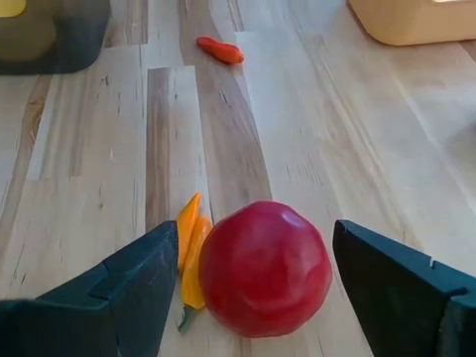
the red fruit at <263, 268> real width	0.063 metres
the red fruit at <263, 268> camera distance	0.141 metres
